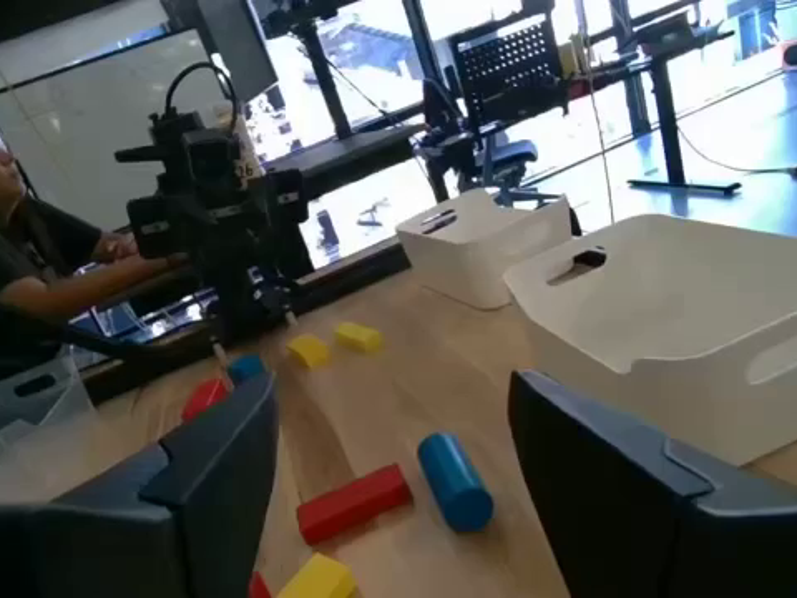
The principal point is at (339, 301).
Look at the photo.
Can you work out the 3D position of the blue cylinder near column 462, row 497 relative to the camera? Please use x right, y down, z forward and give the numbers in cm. (6.5, 11.4, 31.0)
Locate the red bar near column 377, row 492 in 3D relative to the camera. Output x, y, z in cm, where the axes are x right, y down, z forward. (1.8, 12.7, 35.4)
